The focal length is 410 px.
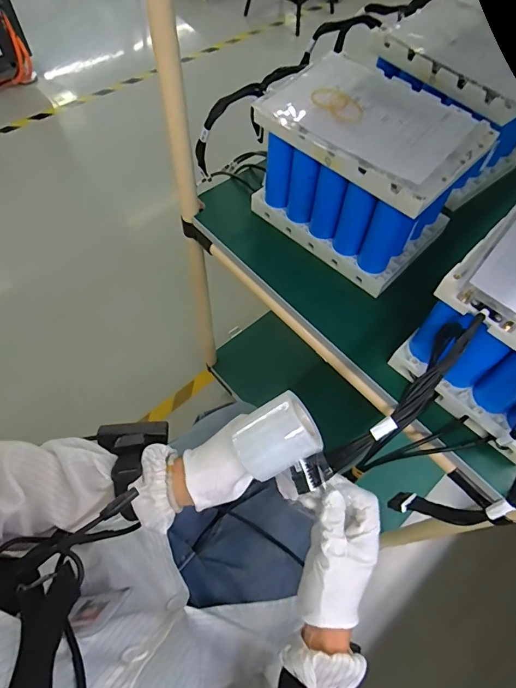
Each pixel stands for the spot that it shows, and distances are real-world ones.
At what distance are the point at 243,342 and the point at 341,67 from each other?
2.224ft

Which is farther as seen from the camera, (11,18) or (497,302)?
(11,18)

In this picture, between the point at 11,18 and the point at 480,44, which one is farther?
the point at 11,18

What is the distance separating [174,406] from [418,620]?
36.20 inches

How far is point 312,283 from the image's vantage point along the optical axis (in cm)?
59.4

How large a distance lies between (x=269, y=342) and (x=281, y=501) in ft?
1.79

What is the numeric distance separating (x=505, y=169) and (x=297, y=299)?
406mm

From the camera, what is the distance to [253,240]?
62.2 centimetres

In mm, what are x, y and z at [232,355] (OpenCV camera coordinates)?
(-67, 31, 1083)

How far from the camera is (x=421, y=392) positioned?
13.23 inches

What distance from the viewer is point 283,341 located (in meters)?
1.08

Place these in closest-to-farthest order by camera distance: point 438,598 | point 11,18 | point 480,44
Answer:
point 480,44, point 438,598, point 11,18

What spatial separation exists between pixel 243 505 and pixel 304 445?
0.29 meters

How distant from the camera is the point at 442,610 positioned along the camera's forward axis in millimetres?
1136

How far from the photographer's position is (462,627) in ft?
3.52

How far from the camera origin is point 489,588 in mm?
1091

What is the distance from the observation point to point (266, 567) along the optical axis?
20.65 inches

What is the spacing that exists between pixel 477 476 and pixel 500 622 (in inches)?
34.48

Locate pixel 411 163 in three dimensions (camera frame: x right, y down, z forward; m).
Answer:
(0.162, -0.190, 0.434)

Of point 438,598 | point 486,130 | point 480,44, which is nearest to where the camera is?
point 486,130

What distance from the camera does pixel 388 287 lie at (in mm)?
558

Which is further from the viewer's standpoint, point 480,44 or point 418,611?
point 418,611

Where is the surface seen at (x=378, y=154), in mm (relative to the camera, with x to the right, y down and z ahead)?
(130, -205, 442)
